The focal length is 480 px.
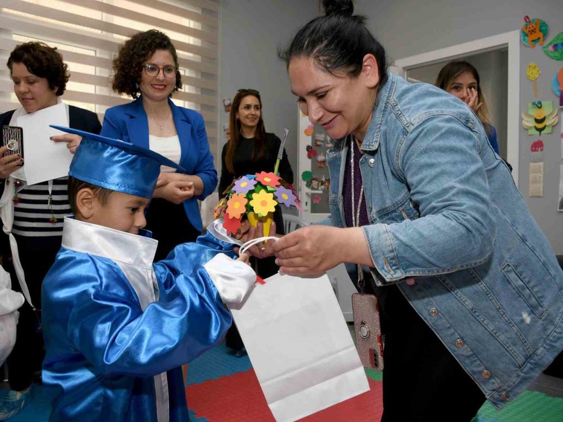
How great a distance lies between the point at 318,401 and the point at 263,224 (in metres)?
0.44

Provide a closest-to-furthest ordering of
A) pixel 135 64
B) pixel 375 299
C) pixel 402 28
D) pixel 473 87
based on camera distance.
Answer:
1. pixel 375 299
2. pixel 135 64
3. pixel 473 87
4. pixel 402 28

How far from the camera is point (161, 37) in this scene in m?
2.21

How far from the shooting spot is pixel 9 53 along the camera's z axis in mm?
3251

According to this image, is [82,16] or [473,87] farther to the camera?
[82,16]

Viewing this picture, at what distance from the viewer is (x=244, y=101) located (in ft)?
11.9

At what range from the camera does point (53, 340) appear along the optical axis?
118 centimetres

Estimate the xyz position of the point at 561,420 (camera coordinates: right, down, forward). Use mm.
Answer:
(1359, 1017, 2317)

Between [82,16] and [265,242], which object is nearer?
[265,242]

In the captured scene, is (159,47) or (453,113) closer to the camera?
(453,113)

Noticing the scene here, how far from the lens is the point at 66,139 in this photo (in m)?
2.10

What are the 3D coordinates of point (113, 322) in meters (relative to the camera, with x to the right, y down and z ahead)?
(-0.36, 0.24, 1.03)

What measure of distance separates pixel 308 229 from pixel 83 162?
0.64 meters

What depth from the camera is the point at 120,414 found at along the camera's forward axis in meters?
1.16

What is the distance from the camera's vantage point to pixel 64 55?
348cm

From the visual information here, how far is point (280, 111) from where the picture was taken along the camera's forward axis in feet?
16.4

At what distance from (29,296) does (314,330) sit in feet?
5.92

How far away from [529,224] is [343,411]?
1641mm

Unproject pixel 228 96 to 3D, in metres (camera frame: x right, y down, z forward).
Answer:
(-0.51, -1.09, 4.55)

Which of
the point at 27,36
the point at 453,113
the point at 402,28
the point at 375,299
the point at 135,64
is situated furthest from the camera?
the point at 402,28

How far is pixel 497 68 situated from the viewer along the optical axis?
232 inches

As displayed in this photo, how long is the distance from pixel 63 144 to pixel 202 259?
1.16 metres

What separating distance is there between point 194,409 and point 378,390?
38.7 inches
